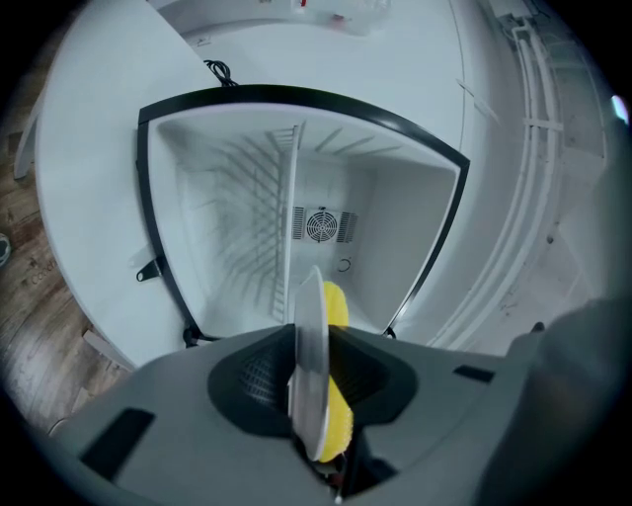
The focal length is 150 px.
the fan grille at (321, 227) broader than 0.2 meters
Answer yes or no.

no

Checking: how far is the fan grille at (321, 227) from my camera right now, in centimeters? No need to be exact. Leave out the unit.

38

